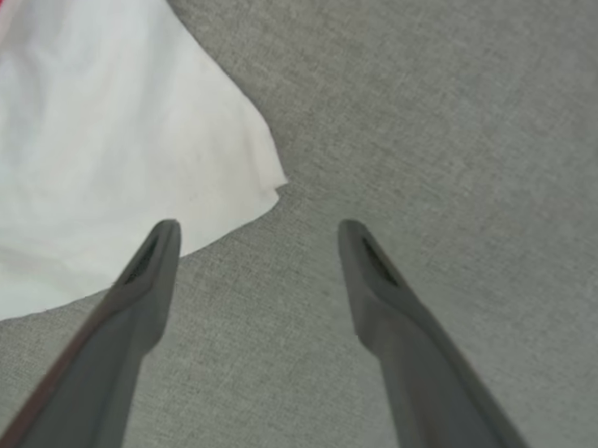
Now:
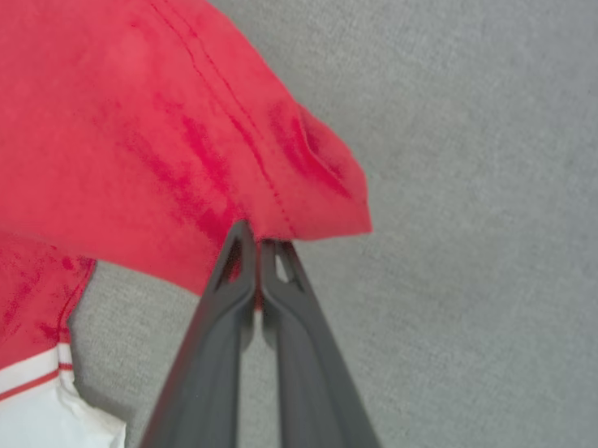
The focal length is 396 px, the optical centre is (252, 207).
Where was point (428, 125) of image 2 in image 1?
[538, 91]
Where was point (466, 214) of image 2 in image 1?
[567, 215]
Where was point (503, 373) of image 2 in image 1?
[571, 400]
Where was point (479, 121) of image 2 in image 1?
out of view
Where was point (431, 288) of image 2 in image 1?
[505, 306]
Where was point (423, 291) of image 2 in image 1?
[494, 310]
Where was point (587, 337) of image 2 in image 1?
out of view
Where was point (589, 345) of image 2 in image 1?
out of view
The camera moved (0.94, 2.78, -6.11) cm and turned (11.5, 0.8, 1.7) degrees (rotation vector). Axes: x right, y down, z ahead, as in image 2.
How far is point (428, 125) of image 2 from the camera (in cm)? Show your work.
In image 1: (538, 91)
Lens distortion: too large to triangulate
Estimated depth ≈ 21.5 cm
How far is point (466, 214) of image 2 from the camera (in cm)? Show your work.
In image 1: (567, 215)
Lens distortion: too large to triangulate
Estimated depth ≈ 21.9 cm
